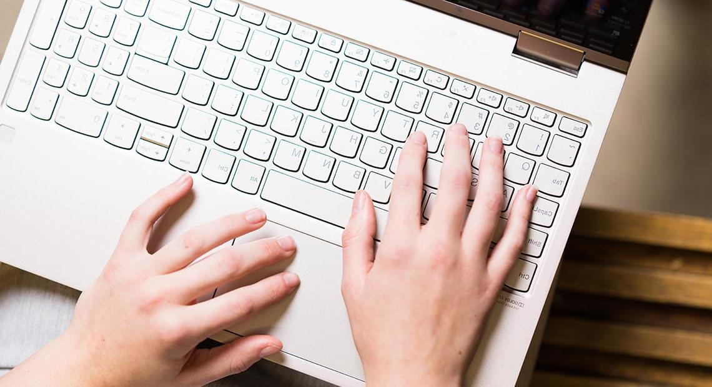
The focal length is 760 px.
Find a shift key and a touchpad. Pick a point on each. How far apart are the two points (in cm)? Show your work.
Shift key: pixel (149, 106), depth ≈ 44.8 cm
Touchpad: pixel (306, 304), depth ≈ 44.7 cm
Offset across the image ≈ 14.9 cm
Depth offset = 44.8 − 44.7 = 0.1 cm
Distance = √(offset across the image² + depth offset²) = √(14.9² + 0.1²) = 14.9 cm
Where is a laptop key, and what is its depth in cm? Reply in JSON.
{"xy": [313, 201], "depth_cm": 44.3}
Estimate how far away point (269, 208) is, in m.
0.445
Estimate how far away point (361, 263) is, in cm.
43.5
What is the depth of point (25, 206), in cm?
45.8
